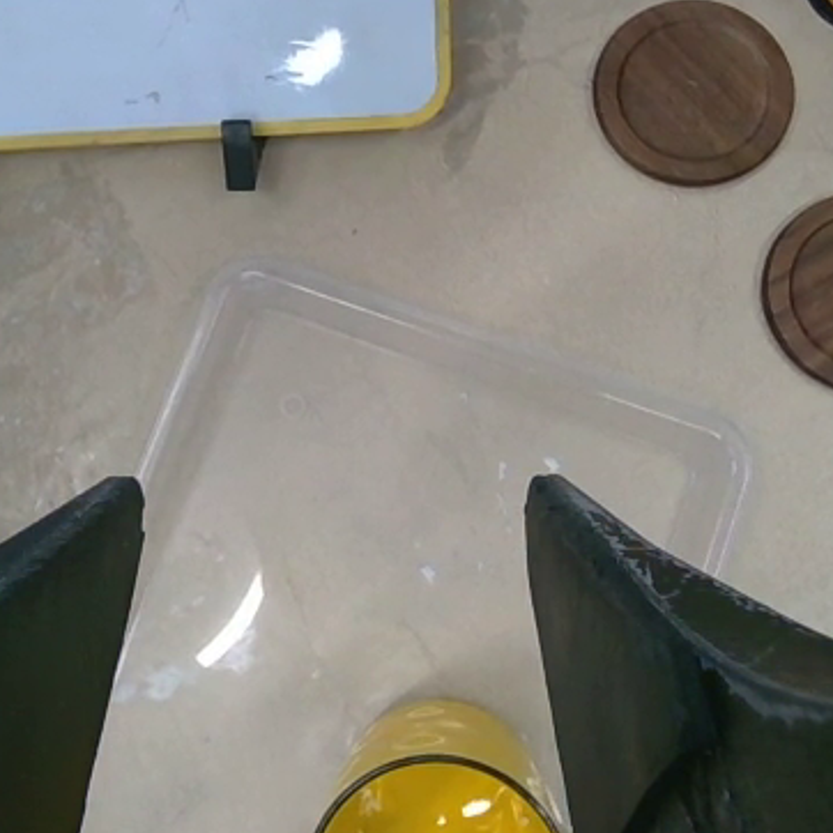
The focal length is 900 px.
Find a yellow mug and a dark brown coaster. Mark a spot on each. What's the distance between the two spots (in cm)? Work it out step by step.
Yellow mug: pixel (440, 808), depth ≈ 29.3 cm
Dark brown coaster: pixel (696, 83), depth ≈ 40.8 cm
Gap in the image plane ≈ 29.9 cm
Depth gap = 40.8 - 29.3 = 11.5 cm
Straight-line distance = √(gap in the image plane² + depth gap²) = √(29.9² + 11.5²) = 32.0 cm
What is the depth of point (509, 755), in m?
0.319
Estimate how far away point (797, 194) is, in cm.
40.1
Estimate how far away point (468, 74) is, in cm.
42.3
